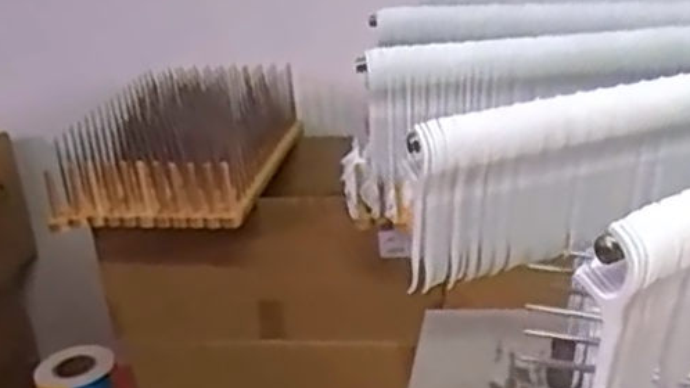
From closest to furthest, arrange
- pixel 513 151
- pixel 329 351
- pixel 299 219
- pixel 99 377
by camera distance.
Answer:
pixel 513 151, pixel 299 219, pixel 329 351, pixel 99 377

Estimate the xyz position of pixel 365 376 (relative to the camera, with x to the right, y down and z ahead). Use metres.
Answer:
(0.039, 0.347, 1.627)

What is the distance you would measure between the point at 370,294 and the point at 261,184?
27.4cm

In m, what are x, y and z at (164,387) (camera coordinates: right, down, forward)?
(-0.365, 0.393, 1.770)

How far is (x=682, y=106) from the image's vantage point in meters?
0.328

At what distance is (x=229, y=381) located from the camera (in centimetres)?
171.2

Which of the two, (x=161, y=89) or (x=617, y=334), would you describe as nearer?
(x=617, y=334)

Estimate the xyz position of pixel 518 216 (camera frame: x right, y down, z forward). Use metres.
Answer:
(0.068, 0.009, 0.330)

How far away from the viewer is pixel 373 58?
397 mm

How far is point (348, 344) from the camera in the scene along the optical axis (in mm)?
1593

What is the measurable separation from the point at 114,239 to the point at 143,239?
56mm

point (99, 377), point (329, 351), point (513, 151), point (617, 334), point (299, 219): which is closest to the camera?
point (617, 334)

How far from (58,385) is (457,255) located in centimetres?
168.7

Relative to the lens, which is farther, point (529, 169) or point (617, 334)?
point (529, 169)

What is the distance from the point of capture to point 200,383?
1730mm

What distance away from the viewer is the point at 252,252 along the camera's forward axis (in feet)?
4.906

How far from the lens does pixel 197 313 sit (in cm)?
160.9

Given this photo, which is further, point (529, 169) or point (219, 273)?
point (219, 273)

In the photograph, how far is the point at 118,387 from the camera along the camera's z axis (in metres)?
1.843

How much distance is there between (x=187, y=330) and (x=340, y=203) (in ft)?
1.452

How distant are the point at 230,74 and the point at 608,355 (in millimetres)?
1565

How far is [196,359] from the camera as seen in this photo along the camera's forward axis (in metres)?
1.696

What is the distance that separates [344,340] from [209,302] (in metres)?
0.255
